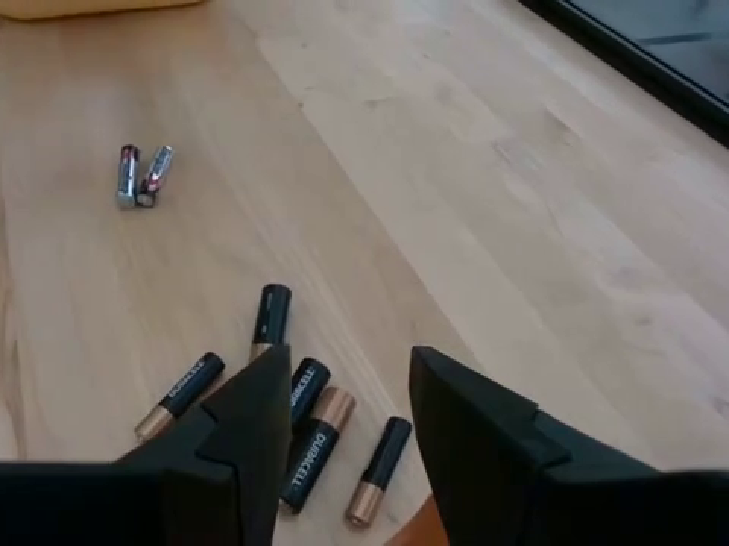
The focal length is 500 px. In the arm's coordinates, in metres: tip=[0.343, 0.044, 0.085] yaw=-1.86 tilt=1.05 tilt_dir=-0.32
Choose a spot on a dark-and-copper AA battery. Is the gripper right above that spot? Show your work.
Dark-and-copper AA battery: pixel (315, 442)
Where the gripper would land: (324, 490)
Error right in the image ≈ -0.003 m
Error up in the image ≈ 0.015 m
Image right, in the arm's axes = (cos(yaw), sin(yaw)) = (cos(-1.86), sin(-1.86)) = (-0.285, -0.958)
Image up, in the arm's axes = (-sin(yaw), cos(yaw)) = (0.958, -0.285)
Move = error right × image right + error up × image up = -0.003 × (-0.285, -0.958) + 0.015 × (0.958, -0.285) = (0.015, -0.001) m
New position = tip + move = (0.343, 0.044) + (0.015, -0.001) = (0.358, 0.043) m
Distance to move = √(0.015² + (-0.001)²) = 0.015 m
Lined up (within 0.02 m)? 0.015 < 0.02, so yes
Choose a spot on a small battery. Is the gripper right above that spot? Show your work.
Small battery: pixel (129, 150)
Where the gripper would land: (324, 490)
Error right in the image ≈ -0.105 m
Error up in the image ≈ 0.173 m
Image right, in the arm's axes = (cos(yaw), sin(yaw)) = (cos(-1.86), sin(-1.86)) = (-0.285, -0.958)
Image up, in the arm's axes = (-sin(yaw), cos(yaw)) = (0.958, -0.285)
Move = error right × image right + error up × image up = -0.105 × (-0.285, -0.958) + 0.173 × (0.958, -0.285) = (0.196, 0.051) m
New position = tip + move = (0.343, 0.044) + (0.196, 0.051) = (0.539, 0.095) m
Distance to move = √(0.196² + 0.051²) = 0.203 m
Lined up (within 0.02 m)? 0.203 ≥ 0.02, so no
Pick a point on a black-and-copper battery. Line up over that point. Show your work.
Black-and-copper battery: pixel (204, 372)
Where the gripper would land: (324, 490)
Error right in the image ≈ -0.048 m
Error up in the image ≈ 0.042 m
Image right, in the arm's axes = (cos(yaw), sin(yaw)) = (cos(-1.86), sin(-1.86)) = (-0.285, -0.958)
Image up, in the arm's axes = (-sin(yaw), cos(yaw)) = (0.958, -0.285)
Move = error right × image right + error up × image up = -0.048 × (-0.285, -0.958) + 0.042 × (0.958, -0.285) = (0.054, 0.034) m
New position = tip + move = (0.343, 0.044) + (0.054, 0.034) = (0.397, 0.078) m
Distance to move = √(0.054² + 0.034²) = 0.064 m
Lined up before the move (within 0.02 m)? 0.064 ≥ 0.02, so no
